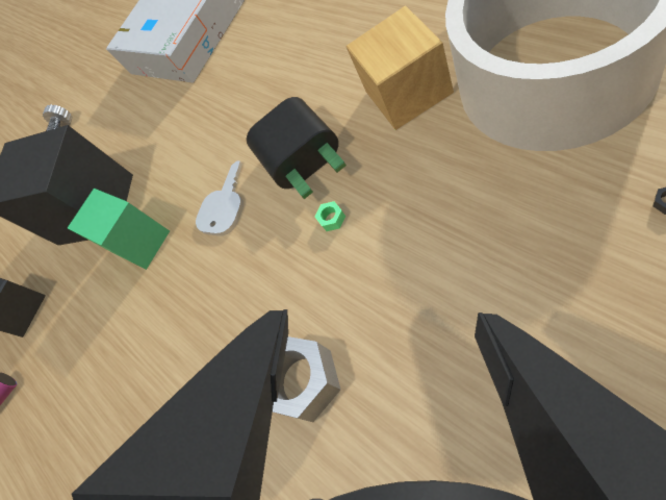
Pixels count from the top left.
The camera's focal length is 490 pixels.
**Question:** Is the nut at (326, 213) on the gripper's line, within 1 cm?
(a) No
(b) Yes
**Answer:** a

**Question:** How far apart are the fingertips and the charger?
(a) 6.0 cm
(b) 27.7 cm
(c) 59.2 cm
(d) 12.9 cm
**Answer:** d

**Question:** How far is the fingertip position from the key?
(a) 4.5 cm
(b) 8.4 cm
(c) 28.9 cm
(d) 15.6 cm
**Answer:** d

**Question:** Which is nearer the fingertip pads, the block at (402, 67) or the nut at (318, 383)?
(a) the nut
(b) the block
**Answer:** a

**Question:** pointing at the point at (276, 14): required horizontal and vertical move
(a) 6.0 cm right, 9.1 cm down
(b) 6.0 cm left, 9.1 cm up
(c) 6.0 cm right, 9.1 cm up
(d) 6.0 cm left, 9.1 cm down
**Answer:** b

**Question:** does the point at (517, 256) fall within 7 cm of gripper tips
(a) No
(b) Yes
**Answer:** a

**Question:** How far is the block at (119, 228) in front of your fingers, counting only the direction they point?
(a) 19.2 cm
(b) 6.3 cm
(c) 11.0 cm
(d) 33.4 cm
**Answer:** c

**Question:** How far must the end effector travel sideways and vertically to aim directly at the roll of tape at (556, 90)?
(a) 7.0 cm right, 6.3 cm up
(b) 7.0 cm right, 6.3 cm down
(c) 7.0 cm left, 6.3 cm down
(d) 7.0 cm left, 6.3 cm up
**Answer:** a

